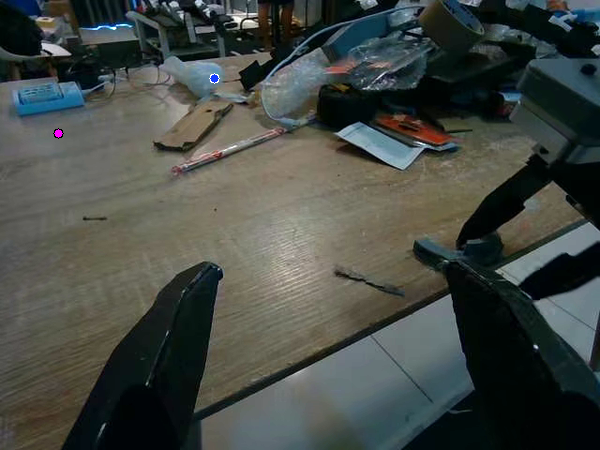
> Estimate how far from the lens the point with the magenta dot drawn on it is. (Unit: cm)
42.0
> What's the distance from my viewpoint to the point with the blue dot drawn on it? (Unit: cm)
53.3
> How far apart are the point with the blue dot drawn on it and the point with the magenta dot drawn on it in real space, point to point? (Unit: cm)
21.0
